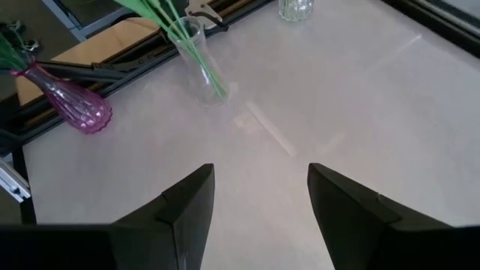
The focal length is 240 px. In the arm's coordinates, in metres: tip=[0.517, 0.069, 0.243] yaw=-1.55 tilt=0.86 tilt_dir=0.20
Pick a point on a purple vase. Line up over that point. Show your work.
Purple vase: pixel (80, 106)
Going straight down, the gripper lands at: (284, 230)
Offset right in the image ≈ -0.306 m
Offset up in the image ≈ 0.184 m
Image right, in the arm's axes = (cos(yaw), sin(yaw)) = (cos(-1.55), sin(-1.55)) = (0.021, -1.000)
Image up, in the arm's axes = (-sin(yaw), cos(yaw)) = (1.000, 0.021)
Move = offset right × image right + offset up × image up = -0.306 × (0.021, -1.000) + 0.184 × (1.000, 0.021) = (0.178, 0.310) m
Goal = tip + move = (0.517, 0.069) + (0.178, 0.310) = (0.695, 0.379) m
Length of the move = √(0.178² + 0.310²) = 0.357 m
Already lined up (within 0.02 m)? 0.357 ≥ 0.02, so no
